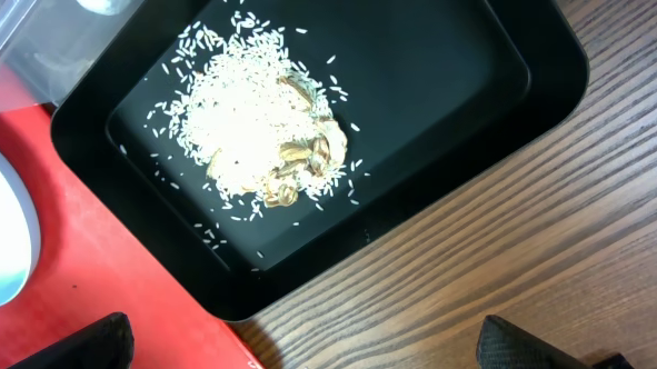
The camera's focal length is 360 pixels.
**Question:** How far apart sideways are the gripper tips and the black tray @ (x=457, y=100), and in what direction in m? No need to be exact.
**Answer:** right by 0.09

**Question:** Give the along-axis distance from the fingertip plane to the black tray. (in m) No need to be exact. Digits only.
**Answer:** 0.16

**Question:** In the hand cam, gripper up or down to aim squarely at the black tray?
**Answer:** up

